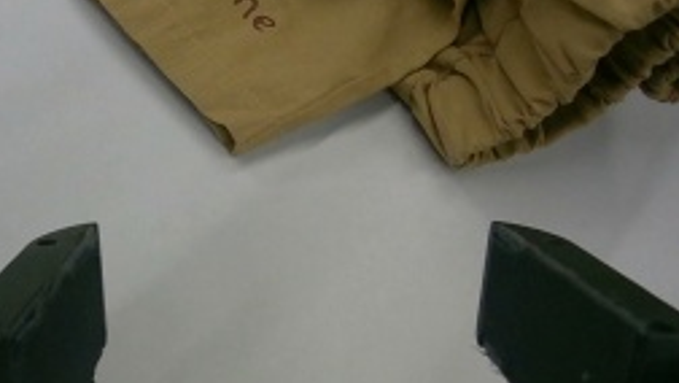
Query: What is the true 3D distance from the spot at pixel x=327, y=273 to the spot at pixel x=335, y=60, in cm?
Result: approx. 8.3 centimeters
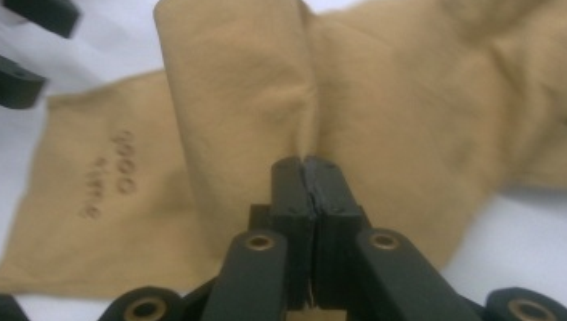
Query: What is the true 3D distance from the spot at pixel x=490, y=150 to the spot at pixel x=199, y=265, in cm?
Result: approx. 16.6 centimeters
